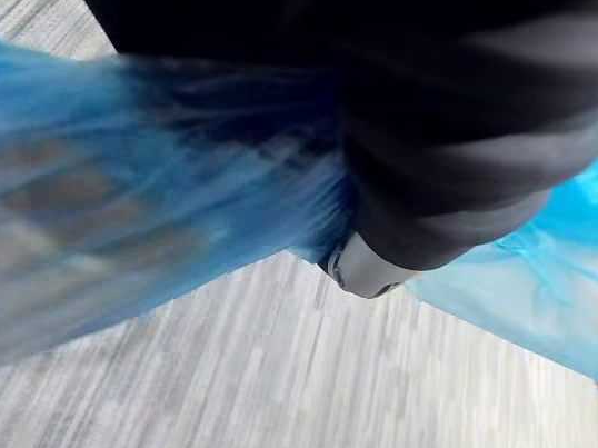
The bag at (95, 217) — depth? 9.1 centimeters, roughly.
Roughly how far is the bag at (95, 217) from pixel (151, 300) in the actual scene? My estimate is 2.7 centimeters.
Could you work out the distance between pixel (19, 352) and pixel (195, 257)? My estimate is 5.8 centimeters.
